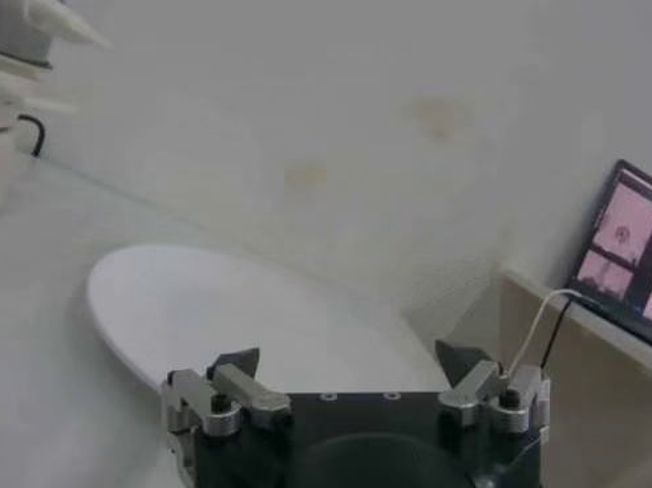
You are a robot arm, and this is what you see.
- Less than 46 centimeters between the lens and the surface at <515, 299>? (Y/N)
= N
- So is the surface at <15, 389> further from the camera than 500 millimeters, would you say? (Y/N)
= N
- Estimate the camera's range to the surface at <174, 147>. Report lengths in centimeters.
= 65.6
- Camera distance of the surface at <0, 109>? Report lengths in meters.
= 0.330
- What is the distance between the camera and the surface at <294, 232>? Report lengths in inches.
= 27.7
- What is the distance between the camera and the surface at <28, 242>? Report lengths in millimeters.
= 397
